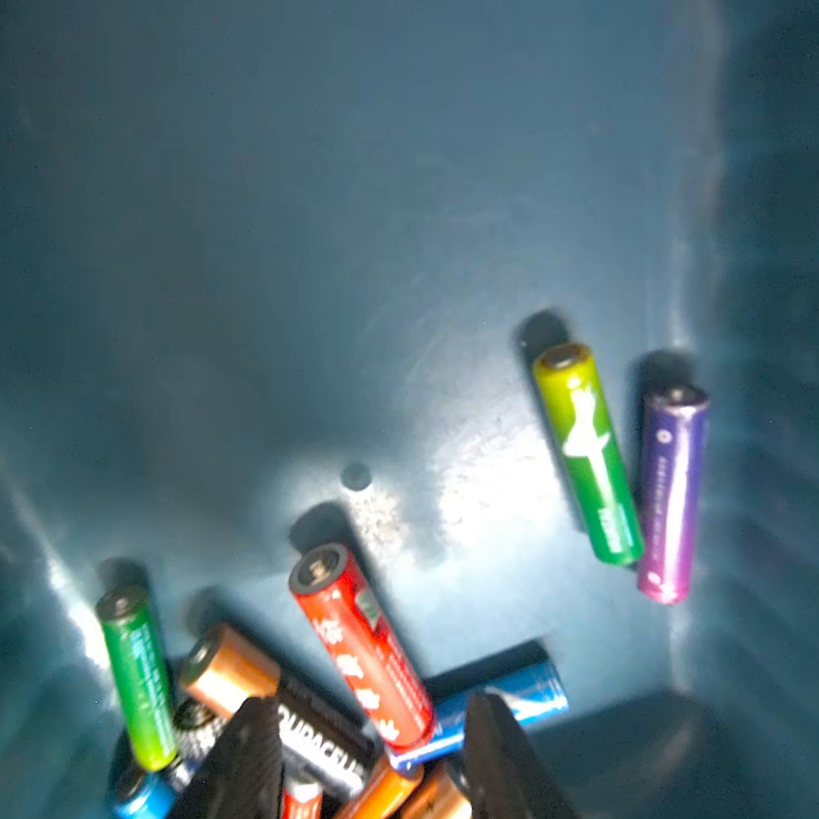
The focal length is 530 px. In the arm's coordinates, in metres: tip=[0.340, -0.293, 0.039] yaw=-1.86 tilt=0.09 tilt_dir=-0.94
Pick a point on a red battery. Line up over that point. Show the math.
Red battery: at (330, 585)
Spot straight below the gripper: (376, 657)
Offset right in the image ≈ -0.009 m
Offset up in the image ≈ 0.016 m
Image right, in the arm's axes = (cos(yaw), sin(yaw)) = (cos(-1.86), sin(-1.86)) = (-0.285, -0.958)
Image up, in the arm's axes = (-sin(yaw), cos(yaw)) = (0.958, -0.285)
Move = offset right × image right + offset up × image up = -0.009 × (-0.285, -0.958) + 0.016 × (0.958, -0.285) = (0.018, 0.004) m
Target = tip + move = (0.340, -0.293) + (0.018, 0.004) = (0.358, -0.289) m
Length of the move = √(0.018² + 0.004²) = 0.018 m
Lined up already (within 0.02 m)? 0.018 < 0.02, so yes
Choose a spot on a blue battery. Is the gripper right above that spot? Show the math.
Blue battery: at (530, 688)
Spot straight below the gripper: (376, 657)
Offset right in the image ≈ 0.037 m
Offset up in the image ≈ -0.018 m
Image right, in the arm's axes = (cos(yaw), sin(yaw)) = (cos(-1.86), sin(-1.86)) = (-0.285, -0.958)
Image up, in the arm's axes = (-sin(yaw), cos(yaw)) = (0.958, -0.285)
Move = offset right × image right + offset up × image up = 0.037 × (-0.285, -0.958) + (-0.018) × (0.958, -0.285) = (-0.028, -0.030) m
Target = tip + move = (0.340, -0.293) + (-0.028, -0.030) = (0.312, -0.323) m
Length of the move = √((-0.028)² + (-0.030)²) = 0.041 m
Lined up (within 0.02 m)? 0.041 ≥ 0.02, so no
